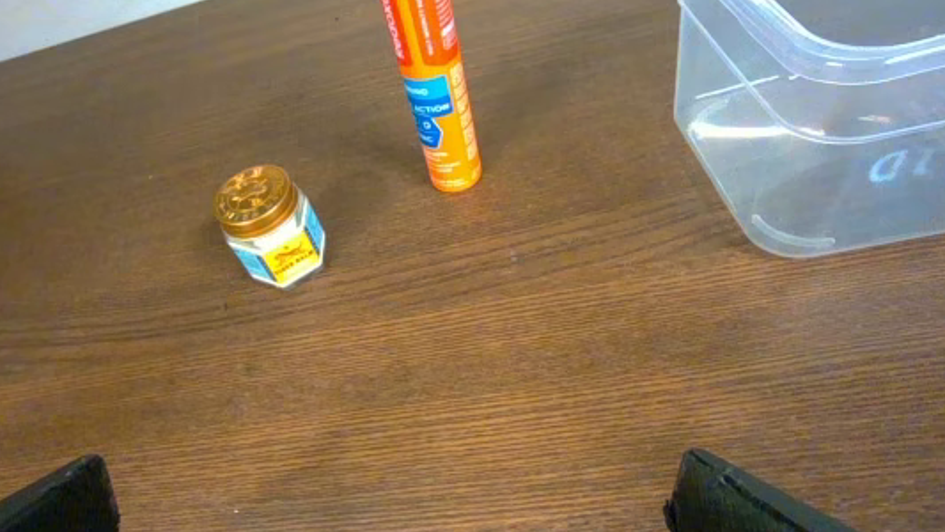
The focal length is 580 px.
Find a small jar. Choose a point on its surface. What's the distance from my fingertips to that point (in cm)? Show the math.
Where the fingertips would meet: at (393, 485), depth ≈ 9.5 cm
Small jar: at (265, 211), depth ≈ 26.1 cm
Ahead = object depth − fingertip depth = 26.1 − 9.5 = 16.6 cm
Right of the fingertips ≈ -6.0 cm
Down from the fingertips ≈ -6.5 cm
Total distance = √(ahead² + right² + down²) = √(16.6² + (-6.0)² + (-6.5)²) = 18.8 cm
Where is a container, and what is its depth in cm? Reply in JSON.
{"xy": [820, 57], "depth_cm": 16.3}
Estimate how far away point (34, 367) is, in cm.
30.6
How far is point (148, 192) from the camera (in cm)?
38.2
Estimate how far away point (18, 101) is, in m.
0.53
